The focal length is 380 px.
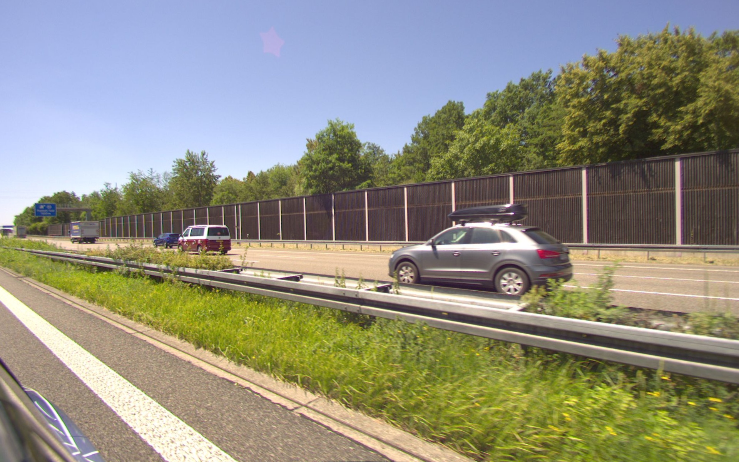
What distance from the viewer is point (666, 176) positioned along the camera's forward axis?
18722mm

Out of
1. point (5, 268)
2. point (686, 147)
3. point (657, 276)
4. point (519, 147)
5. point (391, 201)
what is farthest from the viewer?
point (391, 201)

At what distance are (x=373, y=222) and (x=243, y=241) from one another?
11.3m

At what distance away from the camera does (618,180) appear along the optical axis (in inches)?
789

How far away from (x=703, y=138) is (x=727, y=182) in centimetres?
247

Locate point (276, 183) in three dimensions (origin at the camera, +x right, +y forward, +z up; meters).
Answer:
(-16.29, 71.66, 8.44)

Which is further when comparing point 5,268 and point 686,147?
point 686,147

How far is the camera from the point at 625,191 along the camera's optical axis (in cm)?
1984

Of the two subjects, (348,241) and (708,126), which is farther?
(348,241)

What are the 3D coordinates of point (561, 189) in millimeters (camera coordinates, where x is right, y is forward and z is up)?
(11262, 21859, 2191)

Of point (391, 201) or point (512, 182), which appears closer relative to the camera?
point (512, 182)

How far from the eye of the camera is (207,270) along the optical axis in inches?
308

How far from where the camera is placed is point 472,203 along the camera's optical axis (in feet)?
83.6

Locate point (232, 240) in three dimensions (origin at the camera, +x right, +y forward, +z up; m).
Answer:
(-7.85, 22.90, -0.59)

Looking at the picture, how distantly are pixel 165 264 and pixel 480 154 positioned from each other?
2299 centimetres

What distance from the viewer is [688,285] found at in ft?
19.8

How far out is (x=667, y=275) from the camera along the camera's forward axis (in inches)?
243

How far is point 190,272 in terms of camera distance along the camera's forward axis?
26.2 feet

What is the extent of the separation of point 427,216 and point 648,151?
13.2 metres

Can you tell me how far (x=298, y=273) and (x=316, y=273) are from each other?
0.64m

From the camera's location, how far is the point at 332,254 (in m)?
27.7

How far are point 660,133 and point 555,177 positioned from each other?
16.7 ft

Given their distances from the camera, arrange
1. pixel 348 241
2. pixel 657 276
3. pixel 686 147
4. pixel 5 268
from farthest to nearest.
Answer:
pixel 348 241
pixel 686 147
pixel 5 268
pixel 657 276
